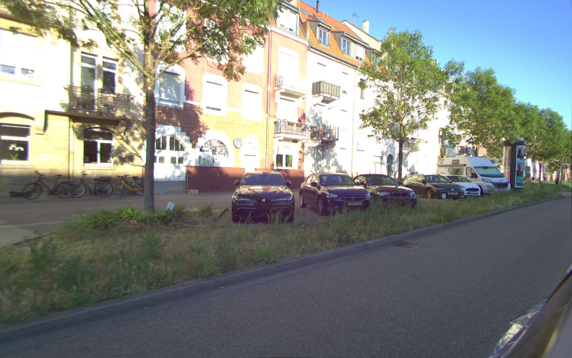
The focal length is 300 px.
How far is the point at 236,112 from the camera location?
63.3ft

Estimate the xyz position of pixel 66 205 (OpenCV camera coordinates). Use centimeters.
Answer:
(-793, 107, 1090)

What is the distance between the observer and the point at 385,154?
30.9 metres

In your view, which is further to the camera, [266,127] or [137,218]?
[266,127]

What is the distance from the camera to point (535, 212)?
12.3m

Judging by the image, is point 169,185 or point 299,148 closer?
point 169,185

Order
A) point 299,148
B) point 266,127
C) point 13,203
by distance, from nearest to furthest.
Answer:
point 13,203 → point 266,127 → point 299,148

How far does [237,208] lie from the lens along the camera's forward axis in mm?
8048

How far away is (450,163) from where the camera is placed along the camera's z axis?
2277cm

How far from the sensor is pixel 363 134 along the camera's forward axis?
92.4 ft

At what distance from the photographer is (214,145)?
18624 mm

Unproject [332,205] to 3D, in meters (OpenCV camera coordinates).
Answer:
(1.44, 0.82, 8.51)

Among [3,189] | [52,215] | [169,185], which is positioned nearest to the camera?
[52,215]

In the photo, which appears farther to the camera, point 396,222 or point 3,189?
point 3,189

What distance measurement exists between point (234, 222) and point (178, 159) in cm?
1036

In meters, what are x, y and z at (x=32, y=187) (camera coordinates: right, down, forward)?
(-10.65, 0.50, 12.63)

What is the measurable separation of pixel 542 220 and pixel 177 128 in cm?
1681

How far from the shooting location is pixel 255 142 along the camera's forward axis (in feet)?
66.6

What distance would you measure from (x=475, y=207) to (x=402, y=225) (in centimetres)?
622

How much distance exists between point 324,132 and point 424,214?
1615cm

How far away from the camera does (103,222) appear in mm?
6522

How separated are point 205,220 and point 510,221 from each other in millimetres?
10020

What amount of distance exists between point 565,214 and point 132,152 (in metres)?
19.5
